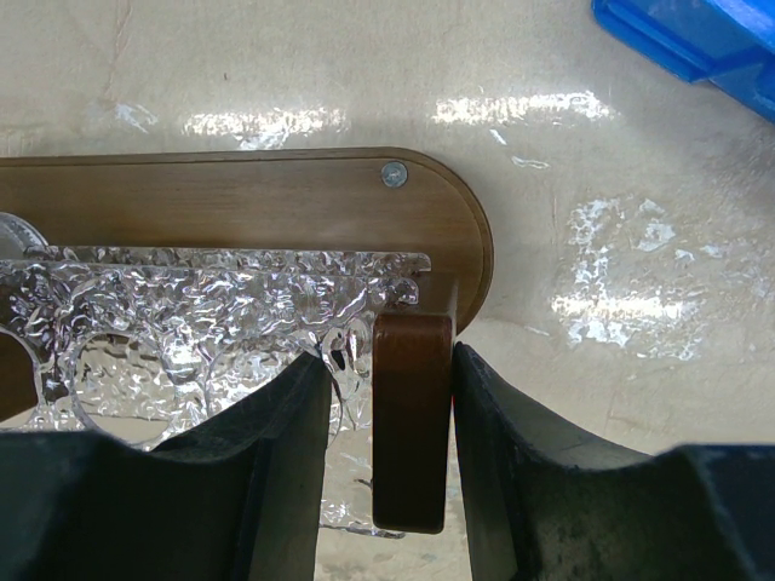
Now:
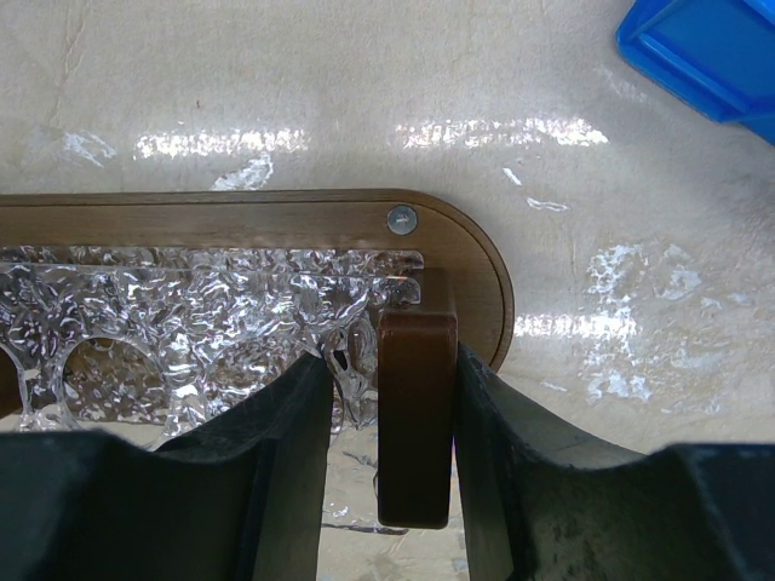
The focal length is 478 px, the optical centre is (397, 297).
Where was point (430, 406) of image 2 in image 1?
moved
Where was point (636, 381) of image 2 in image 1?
[613, 327]
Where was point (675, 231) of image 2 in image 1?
[649, 187]
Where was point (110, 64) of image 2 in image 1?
[153, 43]
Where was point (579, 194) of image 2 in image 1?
[559, 152]
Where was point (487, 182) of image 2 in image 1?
[475, 142]
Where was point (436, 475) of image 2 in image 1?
moved
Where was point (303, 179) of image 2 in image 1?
[314, 142]
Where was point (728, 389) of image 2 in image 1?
[701, 336]
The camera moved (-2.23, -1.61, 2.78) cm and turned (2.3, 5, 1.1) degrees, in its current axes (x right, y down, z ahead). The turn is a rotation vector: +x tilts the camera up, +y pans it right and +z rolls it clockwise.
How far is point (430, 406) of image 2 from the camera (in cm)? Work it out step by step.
Same point in image 1: it moved, so can't triangulate
Estimated depth ≈ 12.1 cm
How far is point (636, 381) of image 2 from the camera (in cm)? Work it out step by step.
Same point in image 1: (613, 327)
Lens distortion: small
Without the rotation = (613, 327) rotated by (-2.3, -5, -1.1) degrees = (566, 341)
Parallax in x = 566 − 636 = -70 px
Pixels from centre = 566 − 397 = 169 px
Depth = (focal length × move right − pixels from centre × move ahead) / parallax = (478 × (-2.23) − 169 × 2.78) / (-70) = (-1065.94 − 469.82) / (-70) = -1535.76 / (-70) = 21.9 cm
